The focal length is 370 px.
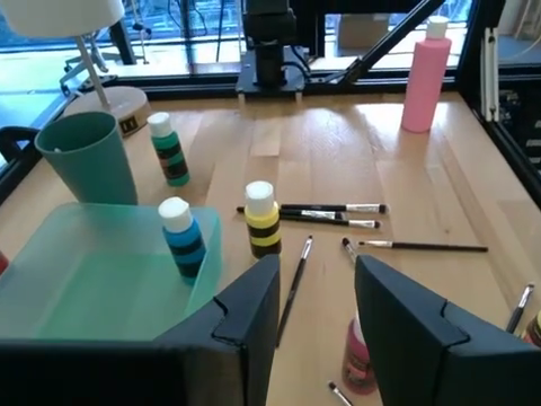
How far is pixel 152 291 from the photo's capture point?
390 mm

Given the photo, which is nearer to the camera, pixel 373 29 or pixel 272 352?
pixel 272 352

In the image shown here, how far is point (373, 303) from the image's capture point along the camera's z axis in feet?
0.284

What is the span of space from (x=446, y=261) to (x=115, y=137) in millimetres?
388

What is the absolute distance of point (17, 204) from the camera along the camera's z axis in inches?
20.08

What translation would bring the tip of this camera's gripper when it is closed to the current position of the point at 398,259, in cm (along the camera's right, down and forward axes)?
(12.7, 4.3, 28.8)

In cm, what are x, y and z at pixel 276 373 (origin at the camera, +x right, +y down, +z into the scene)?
(0.5, 14.9, 31.6)

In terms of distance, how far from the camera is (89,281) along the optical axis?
1.328ft

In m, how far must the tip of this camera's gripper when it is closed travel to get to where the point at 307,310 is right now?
0.266

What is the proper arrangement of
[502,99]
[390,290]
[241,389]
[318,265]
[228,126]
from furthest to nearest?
[502,99]
[228,126]
[318,265]
[390,290]
[241,389]

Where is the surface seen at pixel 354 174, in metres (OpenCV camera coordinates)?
(0.118, -0.040, 0.509)

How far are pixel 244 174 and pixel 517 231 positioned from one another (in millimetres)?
354

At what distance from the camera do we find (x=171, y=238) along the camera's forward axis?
343 mm

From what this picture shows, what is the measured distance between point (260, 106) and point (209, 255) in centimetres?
39.5

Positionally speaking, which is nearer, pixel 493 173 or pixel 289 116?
pixel 493 173

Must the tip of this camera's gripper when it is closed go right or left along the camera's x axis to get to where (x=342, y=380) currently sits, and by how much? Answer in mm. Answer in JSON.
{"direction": "right", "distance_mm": 48}

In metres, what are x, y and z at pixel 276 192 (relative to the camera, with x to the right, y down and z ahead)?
(0.009, -0.014, 0.492)

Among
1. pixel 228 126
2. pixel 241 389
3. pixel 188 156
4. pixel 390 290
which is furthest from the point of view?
pixel 228 126

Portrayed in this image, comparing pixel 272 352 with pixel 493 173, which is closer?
pixel 272 352

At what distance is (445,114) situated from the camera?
61.1 centimetres

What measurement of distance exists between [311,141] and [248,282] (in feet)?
1.672

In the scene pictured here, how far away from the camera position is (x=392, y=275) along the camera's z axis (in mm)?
87

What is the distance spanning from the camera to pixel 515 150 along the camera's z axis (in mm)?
523

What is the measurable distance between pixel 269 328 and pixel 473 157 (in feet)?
1.759

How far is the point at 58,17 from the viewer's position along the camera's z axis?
1.611 ft

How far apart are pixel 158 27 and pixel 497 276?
10.008ft

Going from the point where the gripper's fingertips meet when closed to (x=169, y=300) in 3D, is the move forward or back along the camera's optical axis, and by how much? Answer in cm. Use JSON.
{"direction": "forward", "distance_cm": 27.1}
